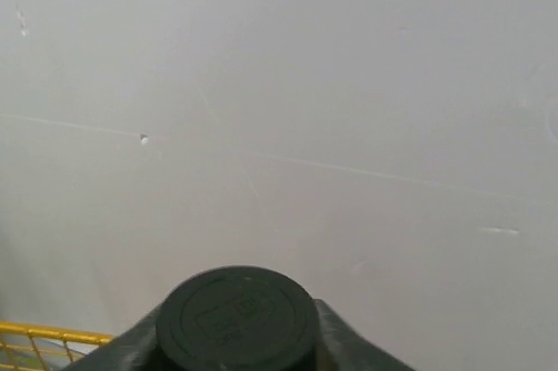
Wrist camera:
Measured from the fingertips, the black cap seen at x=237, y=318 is 4.4 cm away.
